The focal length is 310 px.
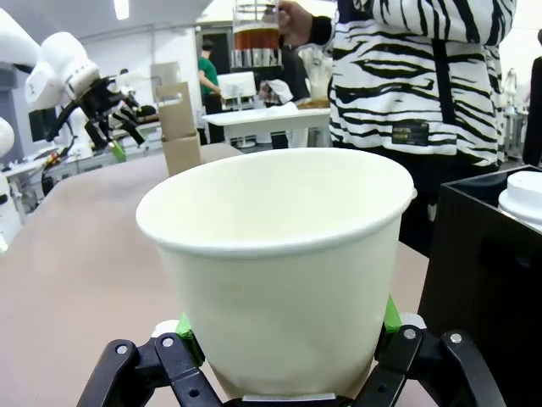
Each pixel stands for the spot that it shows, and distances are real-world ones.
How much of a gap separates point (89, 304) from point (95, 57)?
21.816 ft

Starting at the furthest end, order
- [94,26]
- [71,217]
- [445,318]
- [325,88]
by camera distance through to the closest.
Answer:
[94,26] > [325,88] > [71,217] > [445,318]

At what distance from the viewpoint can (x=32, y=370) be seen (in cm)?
19.5

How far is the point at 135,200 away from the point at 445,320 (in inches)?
23.31

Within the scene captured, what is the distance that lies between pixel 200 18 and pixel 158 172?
6333 millimetres

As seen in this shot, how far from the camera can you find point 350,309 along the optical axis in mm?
79

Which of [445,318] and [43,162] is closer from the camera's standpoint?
[445,318]

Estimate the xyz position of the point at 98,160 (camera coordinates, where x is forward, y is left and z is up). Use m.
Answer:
(1.979, 1.251, 0.355)

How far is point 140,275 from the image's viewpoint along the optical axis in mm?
345

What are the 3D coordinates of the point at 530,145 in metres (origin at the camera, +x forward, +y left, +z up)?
(2.022, -2.339, 0.579)

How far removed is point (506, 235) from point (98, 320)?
340 mm

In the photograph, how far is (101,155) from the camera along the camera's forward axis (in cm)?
199.5

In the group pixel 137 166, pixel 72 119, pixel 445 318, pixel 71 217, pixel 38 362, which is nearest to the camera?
pixel 445 318

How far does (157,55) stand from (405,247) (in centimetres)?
665.8

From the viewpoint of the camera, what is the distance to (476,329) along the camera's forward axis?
0.436ft

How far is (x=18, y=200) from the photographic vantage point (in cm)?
175.2

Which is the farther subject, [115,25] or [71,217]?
[115,25]

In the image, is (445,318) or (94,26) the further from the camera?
(94,26)

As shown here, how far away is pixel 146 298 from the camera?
0.994 feet

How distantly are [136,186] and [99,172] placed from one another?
0.31 m

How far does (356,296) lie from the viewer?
78 millimetres

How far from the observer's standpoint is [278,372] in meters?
0.09

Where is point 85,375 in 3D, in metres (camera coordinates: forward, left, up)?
(0.202, 0.159, -0.141)
